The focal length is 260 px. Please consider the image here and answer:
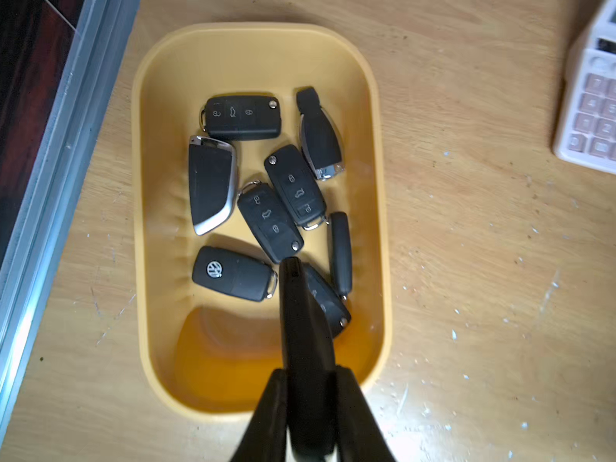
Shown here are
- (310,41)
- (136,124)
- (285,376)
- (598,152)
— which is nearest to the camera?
(285,376)

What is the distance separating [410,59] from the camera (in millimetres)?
257

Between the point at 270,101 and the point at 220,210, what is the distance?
0.329 feet

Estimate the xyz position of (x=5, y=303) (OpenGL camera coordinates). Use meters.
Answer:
(-0.280, -0.063, -0.237)

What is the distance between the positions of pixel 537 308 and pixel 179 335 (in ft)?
1.097

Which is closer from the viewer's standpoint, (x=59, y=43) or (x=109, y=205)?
(x=109, y=205)

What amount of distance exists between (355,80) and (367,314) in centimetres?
17.4

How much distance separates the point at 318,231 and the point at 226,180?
0.299 ft

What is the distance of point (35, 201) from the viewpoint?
0.248m

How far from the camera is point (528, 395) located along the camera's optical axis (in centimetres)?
25.4

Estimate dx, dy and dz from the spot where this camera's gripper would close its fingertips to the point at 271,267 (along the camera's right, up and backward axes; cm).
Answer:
(-3.1, 2.1, -13.3)

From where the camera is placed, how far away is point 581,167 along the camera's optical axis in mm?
267

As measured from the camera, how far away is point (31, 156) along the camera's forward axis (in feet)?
0.823

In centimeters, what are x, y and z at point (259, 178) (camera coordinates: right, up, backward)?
(-4.4, 4.5, -23.6)

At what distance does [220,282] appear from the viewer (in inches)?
8.51

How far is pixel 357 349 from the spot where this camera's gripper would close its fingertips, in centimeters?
12.3

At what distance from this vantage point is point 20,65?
9.14 inches

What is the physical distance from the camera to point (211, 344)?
8.80 inches

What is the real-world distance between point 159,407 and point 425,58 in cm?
39.3

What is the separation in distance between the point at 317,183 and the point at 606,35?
0.298 metres

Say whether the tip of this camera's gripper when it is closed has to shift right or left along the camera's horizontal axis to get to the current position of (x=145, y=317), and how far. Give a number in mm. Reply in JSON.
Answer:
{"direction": "left", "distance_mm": 105}

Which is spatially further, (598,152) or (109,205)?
(598,152)

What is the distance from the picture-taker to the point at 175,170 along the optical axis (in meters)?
0.212

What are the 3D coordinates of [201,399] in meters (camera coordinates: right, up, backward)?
(-0.074, -0.109, -0.177)

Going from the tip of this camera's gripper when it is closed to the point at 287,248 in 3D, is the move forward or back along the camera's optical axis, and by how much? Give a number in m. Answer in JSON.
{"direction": "forward", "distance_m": 0.126}

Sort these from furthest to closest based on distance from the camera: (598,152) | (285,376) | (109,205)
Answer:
(598,152), (109,205), (285,376)

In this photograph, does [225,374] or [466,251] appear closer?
[225,374]
